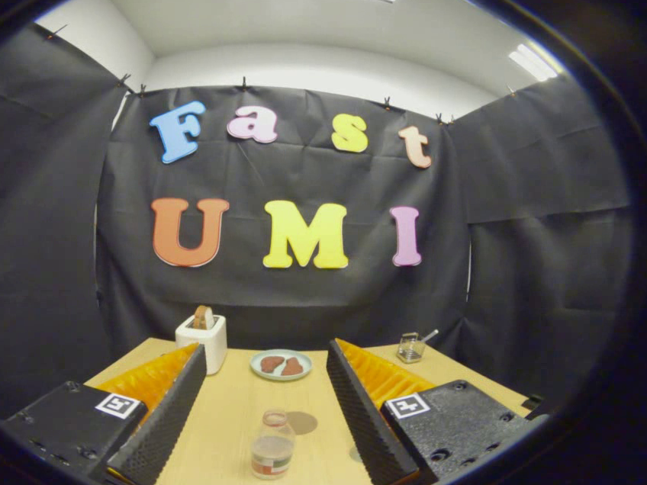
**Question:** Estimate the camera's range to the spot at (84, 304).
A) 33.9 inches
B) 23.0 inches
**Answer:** B

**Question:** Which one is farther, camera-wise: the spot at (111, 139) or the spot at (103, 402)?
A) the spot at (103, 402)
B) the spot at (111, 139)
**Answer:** B

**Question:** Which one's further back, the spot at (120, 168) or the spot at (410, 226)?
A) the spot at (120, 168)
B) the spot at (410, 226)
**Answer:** B

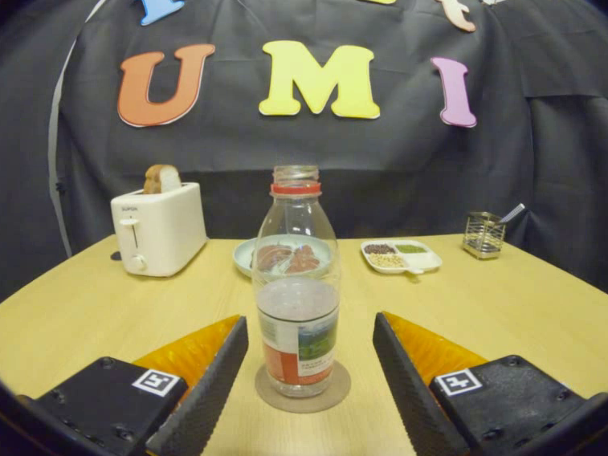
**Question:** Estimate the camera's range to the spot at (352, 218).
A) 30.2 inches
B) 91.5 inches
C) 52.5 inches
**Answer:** A

